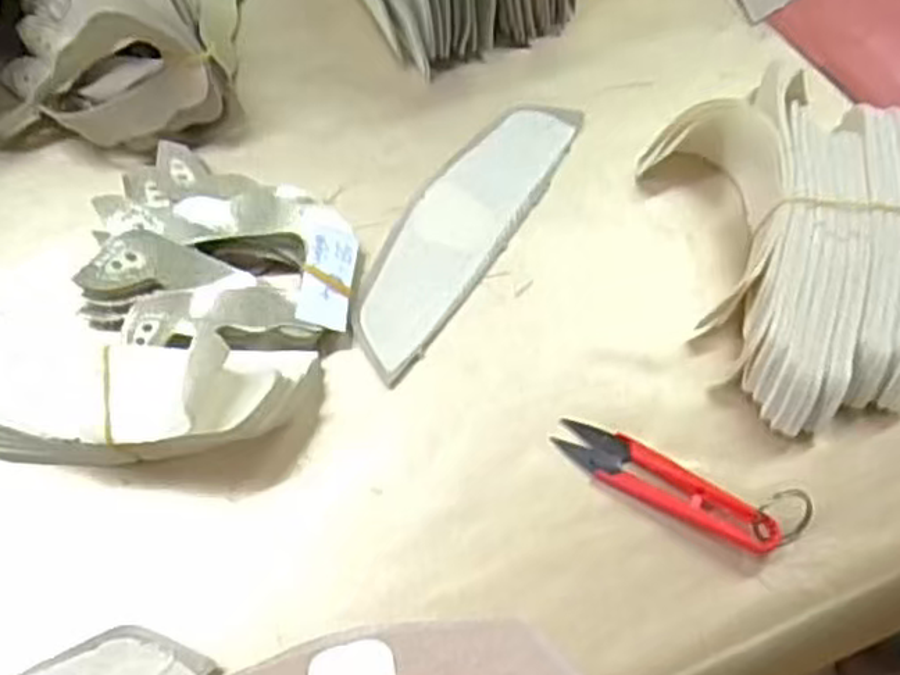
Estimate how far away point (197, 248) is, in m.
0.434
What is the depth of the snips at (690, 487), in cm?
42.1
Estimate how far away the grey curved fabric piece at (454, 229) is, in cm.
47.6
